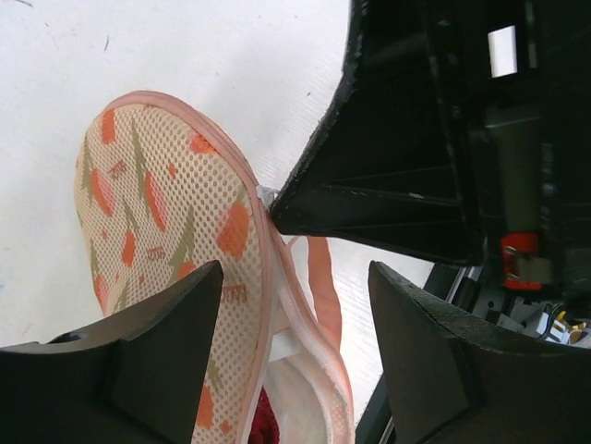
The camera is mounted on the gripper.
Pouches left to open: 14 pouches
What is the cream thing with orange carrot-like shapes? a fabric pouch
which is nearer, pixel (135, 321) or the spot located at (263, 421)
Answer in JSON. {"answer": "pixel (135, 321)"}
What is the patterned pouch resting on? The patterned pouch is on a white surface.
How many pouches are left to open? 14 pouches
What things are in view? a patterned pouch, a white surface, black gripper parts, something dark red, cables
